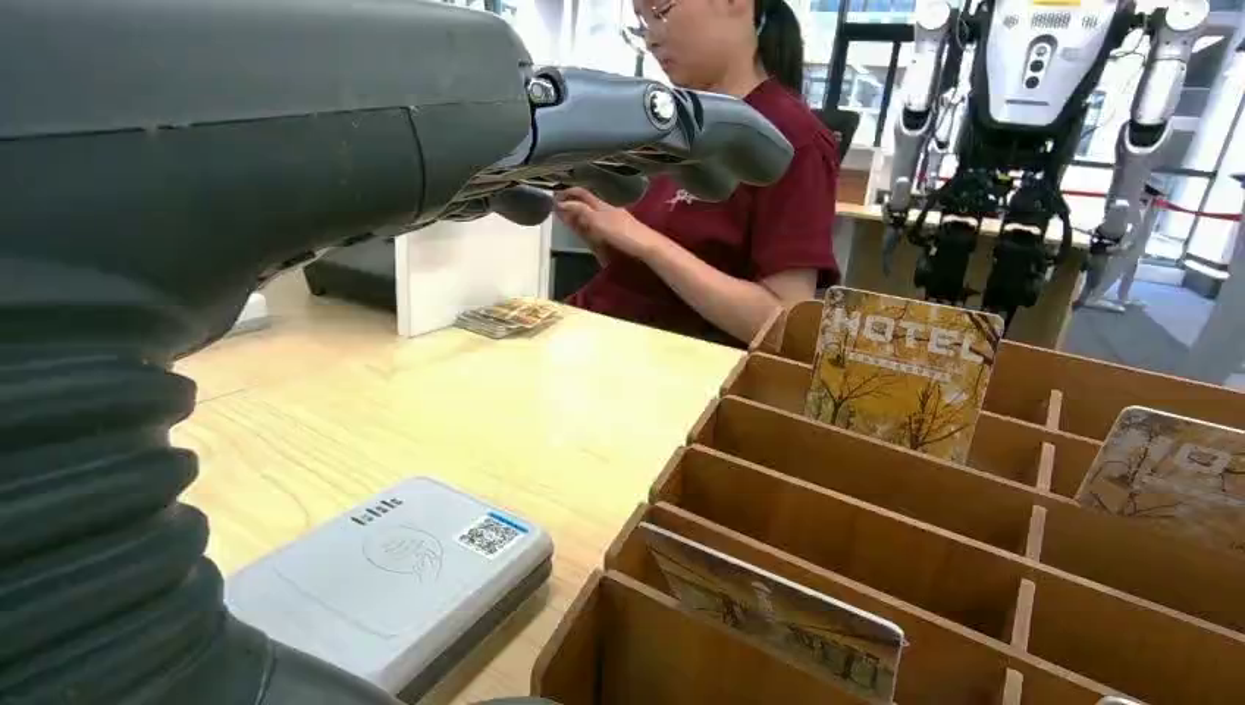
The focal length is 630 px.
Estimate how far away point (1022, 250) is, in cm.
176.4
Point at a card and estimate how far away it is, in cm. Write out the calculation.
Position in the image: (905, 351)
Edges: (819, 344), (984, 390)
Apparent size = √((984 − 819)² + (390 − 344)²) = 171 px
True size ≈ 5.2 cm
Distance = focal length × true size / apparent size = 630 × 5.2 / 171 = 19.2 cm
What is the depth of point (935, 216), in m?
1.939
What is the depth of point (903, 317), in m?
0.201
